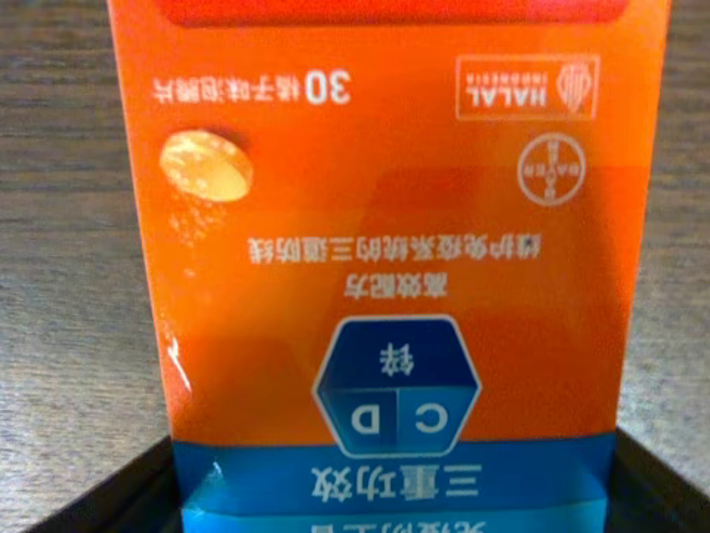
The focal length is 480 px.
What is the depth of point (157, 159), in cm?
6.1
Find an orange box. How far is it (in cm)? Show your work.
Position in the image: (389, 147)
Edge pixels: (147, 266), (636, 266)
Apparent size = 636 - 147 = 489 px
Physical size ≈ 6.6 cm
Depth = focal length · physical size / apparent size = 480 · 6.6 / 489 = 6.5 cm
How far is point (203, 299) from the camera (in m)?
0.064
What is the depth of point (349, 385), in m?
0.067
